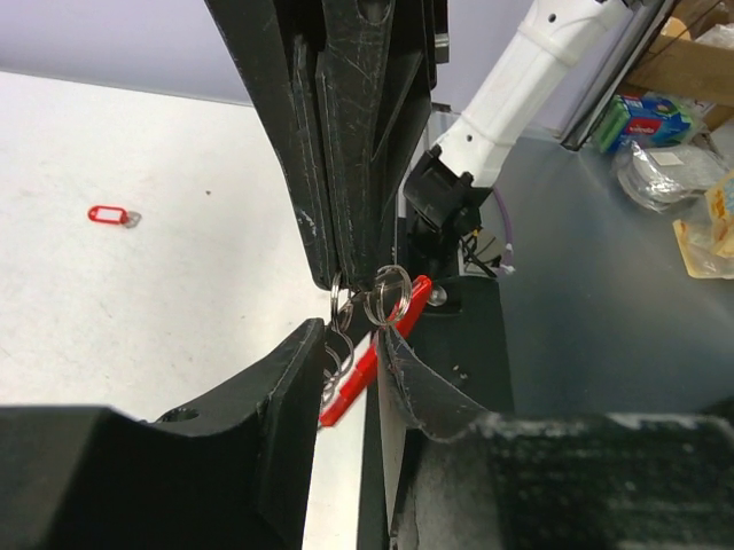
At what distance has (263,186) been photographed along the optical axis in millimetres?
625

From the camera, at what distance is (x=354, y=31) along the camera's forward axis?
10.6cm

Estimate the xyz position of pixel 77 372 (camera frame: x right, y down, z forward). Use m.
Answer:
(-0.294, 0.095, 0.457)

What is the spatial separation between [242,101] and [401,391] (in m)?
0.781

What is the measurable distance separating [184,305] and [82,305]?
11.0cm

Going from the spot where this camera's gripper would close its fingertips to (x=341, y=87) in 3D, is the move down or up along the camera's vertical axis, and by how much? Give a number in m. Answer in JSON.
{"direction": "up", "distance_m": 0.065}

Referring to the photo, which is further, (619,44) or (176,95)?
(176,95)

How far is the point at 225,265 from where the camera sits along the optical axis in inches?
21.61

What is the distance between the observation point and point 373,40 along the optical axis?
0.353 ft

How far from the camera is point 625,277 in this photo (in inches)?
24.47

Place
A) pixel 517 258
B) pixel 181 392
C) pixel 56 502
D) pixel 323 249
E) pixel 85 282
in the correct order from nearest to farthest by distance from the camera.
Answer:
pixel 56 502 → pixel 323 249 → pixel 181 392 → pixel 85 282 → pixel 517 258

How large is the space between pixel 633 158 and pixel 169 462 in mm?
807

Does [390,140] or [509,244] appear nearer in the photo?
[390,140]

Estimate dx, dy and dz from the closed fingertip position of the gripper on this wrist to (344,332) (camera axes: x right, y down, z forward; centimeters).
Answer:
(-0.2, 0.0, 0.1)

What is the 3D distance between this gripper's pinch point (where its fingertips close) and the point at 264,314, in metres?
0.387

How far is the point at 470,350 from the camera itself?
529 millimetres

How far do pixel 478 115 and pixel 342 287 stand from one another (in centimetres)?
35.8

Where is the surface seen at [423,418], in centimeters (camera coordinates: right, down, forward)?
(1.0, 2.3, 7.4)

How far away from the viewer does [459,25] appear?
652mm

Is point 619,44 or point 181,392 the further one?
point 619,44

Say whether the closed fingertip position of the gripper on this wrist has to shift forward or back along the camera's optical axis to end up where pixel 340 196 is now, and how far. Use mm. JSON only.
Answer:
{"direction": "back", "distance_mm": 24}

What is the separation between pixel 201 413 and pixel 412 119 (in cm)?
11.7

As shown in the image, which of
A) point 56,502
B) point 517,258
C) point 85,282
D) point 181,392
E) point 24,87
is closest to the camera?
point 56,502

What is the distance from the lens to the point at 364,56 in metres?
0.109

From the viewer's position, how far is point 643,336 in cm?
57.3

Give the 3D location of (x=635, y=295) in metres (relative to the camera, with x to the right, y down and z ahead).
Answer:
(0.369, 0.020, 0.607)

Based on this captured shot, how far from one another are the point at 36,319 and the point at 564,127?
31.38 inches
